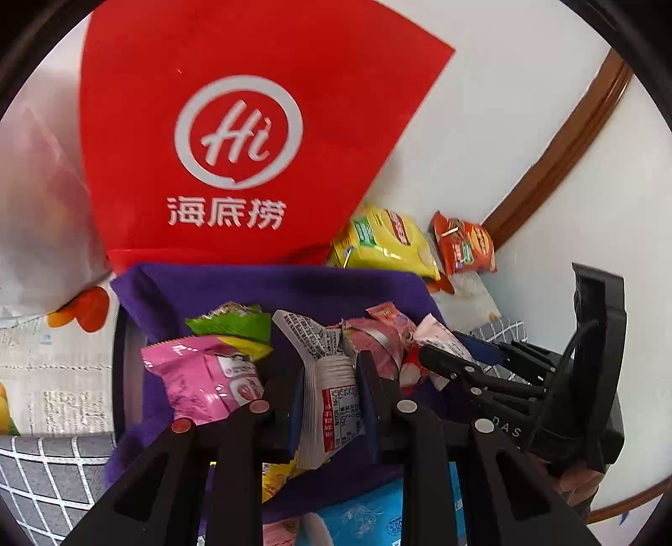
i need the depth for the purple cloth-lined tray @ [261, 290]
Measure in cm. No need to be exact. Don't use digits.
Answer: Twenty-four centimetres
Please tell me whether the blue box @ [366, 513] or the crumpled white snack packet @ [332, 403] is farther from the camera.
Answer: The blue box
Work out which of the surface at [289, 75] and the surface at [186, 298] is closer to the camera.
Answer: The surface at [289, 75]
Quick one: the surface at [254, 227] nearer the lens than the surface at [379, 108]? (Y/N)
Answer: N
